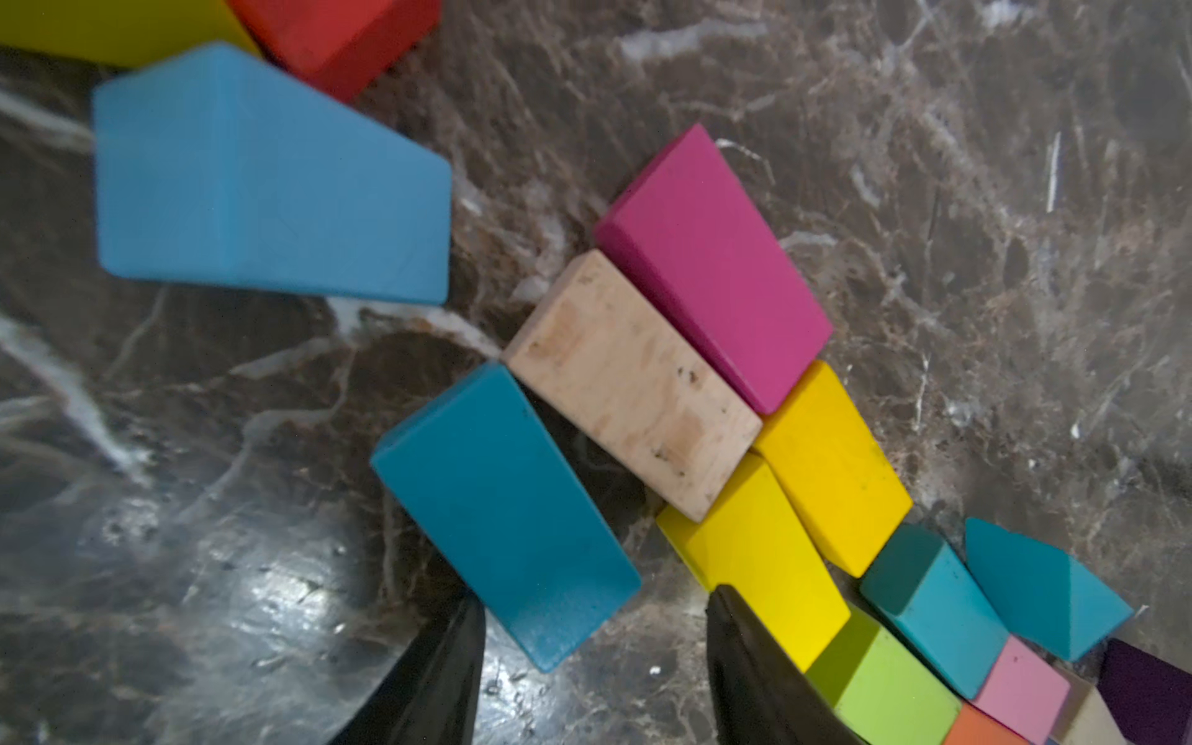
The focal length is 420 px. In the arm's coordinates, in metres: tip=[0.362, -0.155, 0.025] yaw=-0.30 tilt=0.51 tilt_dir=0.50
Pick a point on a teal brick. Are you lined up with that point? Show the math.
Teal brick: pixel (503, 509)
Going straight down, the gripper lands at: (591, 607)
Gap right in the image ≈ -0.020 m
Gap up in the image ≈ 0.026 m
Image right, in the arm's axes = (cos(yaw), sin(yaw)) = (cos(-0.30), sin(-0.30)) = (0.955, -0.296)
Image up, in the arm's axes = (-sin(yaw), cos(yaw)) = (0.296, 0.955)
Move = gap right × image right + gap up × image up = -0.020 × (0.955, -0.296) + 0.026 × (0.296, 0.955) = (-0.011, 0.031) m
Goal = tip + move = (0.362, -0.155) + (-0.011, 0.031) = (0.351, -0.124) m
Length of the move = √((-0.011)² + 0.031²) = 0.033 m
Lined up (within 0.02 m)? 0.033 ≥ 0.02, so no
